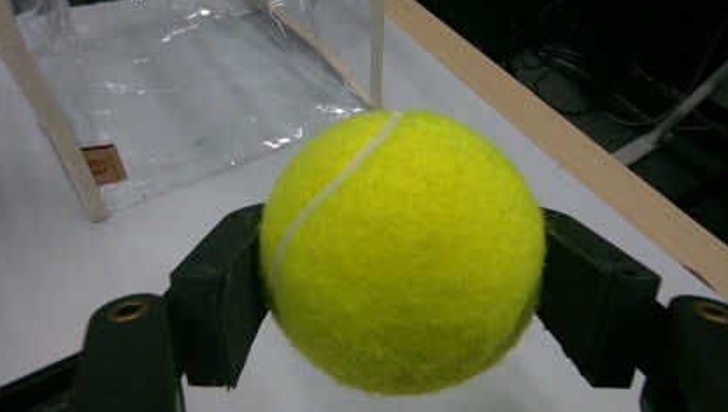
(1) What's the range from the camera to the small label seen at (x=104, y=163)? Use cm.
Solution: 23.4 cm
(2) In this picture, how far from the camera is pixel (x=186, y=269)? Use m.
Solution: 0.068 m
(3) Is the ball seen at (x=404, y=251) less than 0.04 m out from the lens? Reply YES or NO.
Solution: NO
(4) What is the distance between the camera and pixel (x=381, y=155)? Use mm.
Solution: 72 mm
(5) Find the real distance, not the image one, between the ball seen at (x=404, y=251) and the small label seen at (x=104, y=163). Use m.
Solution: 0.239 m
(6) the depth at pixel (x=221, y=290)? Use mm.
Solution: 66 mm
